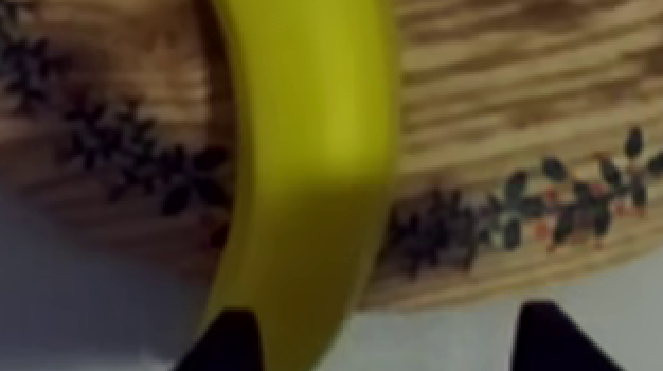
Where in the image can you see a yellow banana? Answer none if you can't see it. [299, 54]
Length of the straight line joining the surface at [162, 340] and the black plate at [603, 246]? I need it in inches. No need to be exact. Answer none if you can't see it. none
